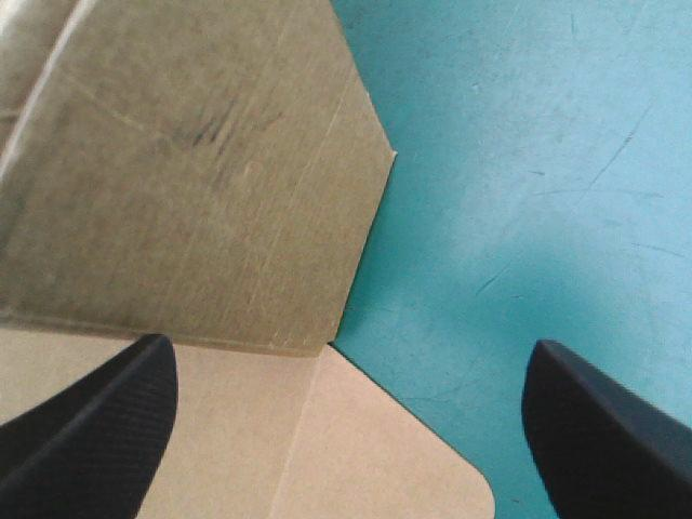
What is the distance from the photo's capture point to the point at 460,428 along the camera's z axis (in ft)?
0.80

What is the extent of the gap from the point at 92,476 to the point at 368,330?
0.18 metres

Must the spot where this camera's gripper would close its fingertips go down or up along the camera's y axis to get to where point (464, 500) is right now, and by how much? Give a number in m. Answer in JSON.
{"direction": "down", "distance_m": 0.087}

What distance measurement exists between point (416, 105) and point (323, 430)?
165 mm

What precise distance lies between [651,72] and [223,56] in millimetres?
186

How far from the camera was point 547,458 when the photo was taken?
0.358ft

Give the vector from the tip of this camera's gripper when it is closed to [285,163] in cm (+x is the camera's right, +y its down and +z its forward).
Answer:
(-1.9, -5.3, 3.8)

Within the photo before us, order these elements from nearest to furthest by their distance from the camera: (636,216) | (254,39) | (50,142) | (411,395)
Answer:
(50,142) < (254,39) < (636,216) < (411,395)

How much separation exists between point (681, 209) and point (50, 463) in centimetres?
23.0

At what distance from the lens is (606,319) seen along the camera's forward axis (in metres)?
0.22

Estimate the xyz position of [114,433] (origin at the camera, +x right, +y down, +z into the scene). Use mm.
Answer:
(-40, 34, 93)

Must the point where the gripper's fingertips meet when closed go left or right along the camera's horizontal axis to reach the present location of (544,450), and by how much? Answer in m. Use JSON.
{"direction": "right", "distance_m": 0.040}

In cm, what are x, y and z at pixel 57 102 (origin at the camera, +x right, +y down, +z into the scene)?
(-4.7, -2.2, 8.8)

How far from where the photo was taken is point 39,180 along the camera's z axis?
0.294 ft

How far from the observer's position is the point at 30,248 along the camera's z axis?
0.09 meters

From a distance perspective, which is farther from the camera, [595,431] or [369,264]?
[369,264]

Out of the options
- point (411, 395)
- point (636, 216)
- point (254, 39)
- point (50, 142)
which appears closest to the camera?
point (50, 142)

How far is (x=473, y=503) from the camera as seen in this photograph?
0.24 meters

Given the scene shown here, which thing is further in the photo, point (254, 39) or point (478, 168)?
point (478, 168)

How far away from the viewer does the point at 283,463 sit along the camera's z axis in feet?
0.89

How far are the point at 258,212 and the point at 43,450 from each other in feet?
0.30

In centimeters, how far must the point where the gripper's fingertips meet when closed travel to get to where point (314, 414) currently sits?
15.6

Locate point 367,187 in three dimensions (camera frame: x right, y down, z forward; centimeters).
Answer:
(1.0, -2.0, 23.3)

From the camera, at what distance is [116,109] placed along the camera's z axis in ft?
0.32

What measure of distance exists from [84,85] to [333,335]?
0.19 metres

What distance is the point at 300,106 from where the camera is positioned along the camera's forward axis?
0.509 feet
